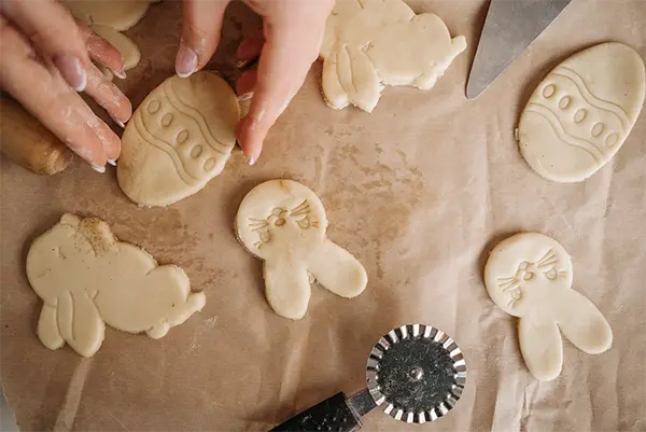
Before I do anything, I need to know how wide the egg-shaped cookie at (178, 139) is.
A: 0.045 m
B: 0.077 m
A: 0.045 m
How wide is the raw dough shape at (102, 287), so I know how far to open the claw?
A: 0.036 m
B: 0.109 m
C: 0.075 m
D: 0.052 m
C: 0.075 m
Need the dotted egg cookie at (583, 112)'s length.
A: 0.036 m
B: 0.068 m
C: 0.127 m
B: 0.068 m
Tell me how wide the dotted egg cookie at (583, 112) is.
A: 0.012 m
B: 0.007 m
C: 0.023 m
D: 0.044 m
D: 0.044 m
